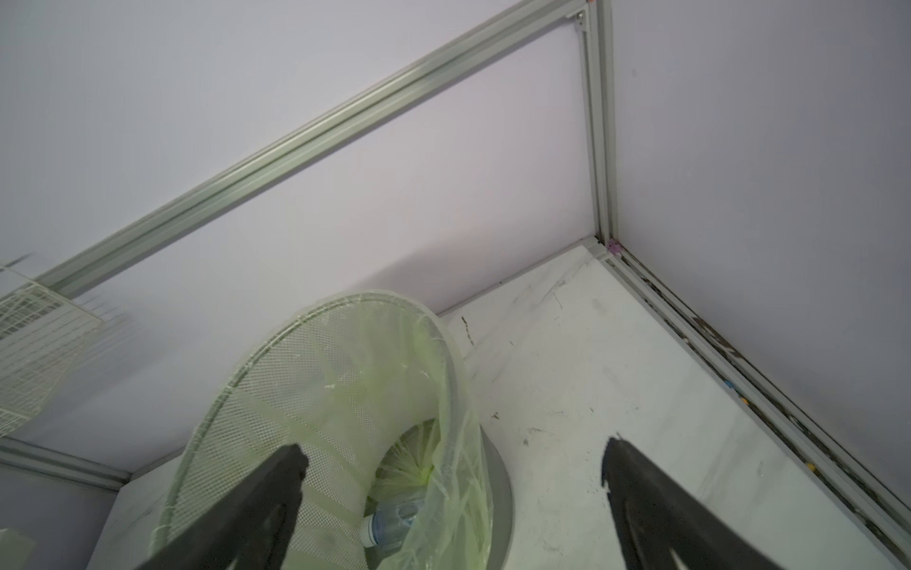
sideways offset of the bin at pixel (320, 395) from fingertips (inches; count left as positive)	6.3
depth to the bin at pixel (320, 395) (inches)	15.3
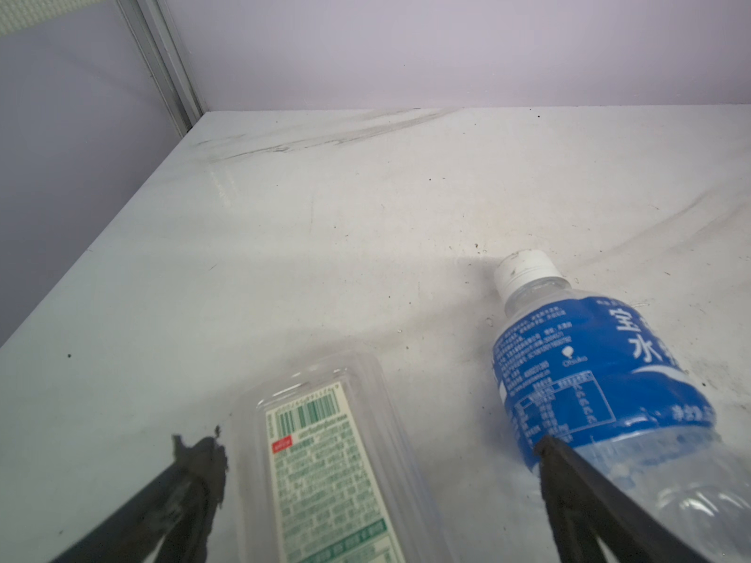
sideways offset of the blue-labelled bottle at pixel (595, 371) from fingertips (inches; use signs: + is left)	-2.8
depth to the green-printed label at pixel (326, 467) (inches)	3.6
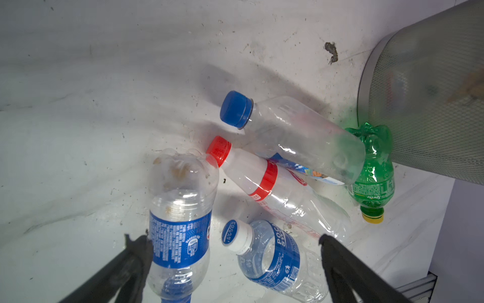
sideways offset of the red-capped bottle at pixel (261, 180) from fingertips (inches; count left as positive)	-1.0
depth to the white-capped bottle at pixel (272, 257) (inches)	7.3
